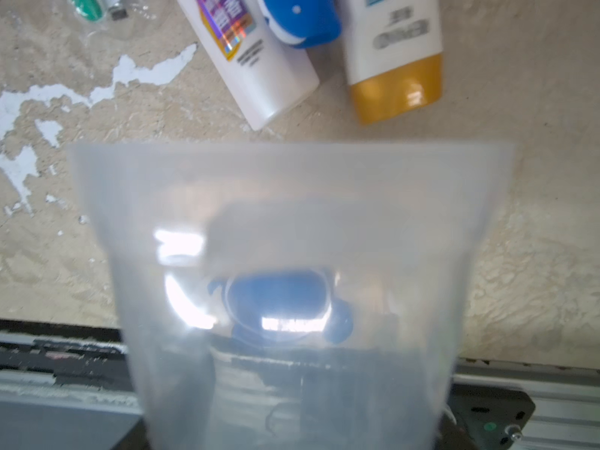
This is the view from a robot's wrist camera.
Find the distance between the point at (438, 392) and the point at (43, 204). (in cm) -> Roughly 33.3 centimetres in a straight line.
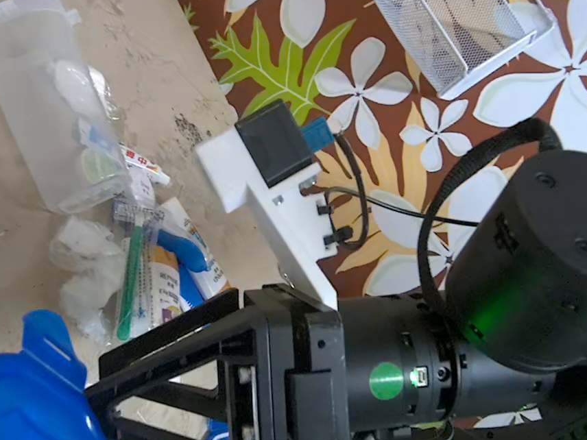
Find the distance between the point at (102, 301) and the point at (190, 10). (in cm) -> Roughly 63.4 centimetres in a straight line.
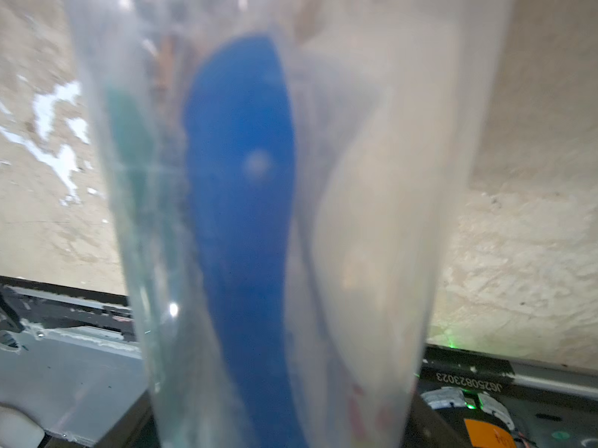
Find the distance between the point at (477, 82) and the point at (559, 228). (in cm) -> Roughly 8.6 centimetres in a straight line.
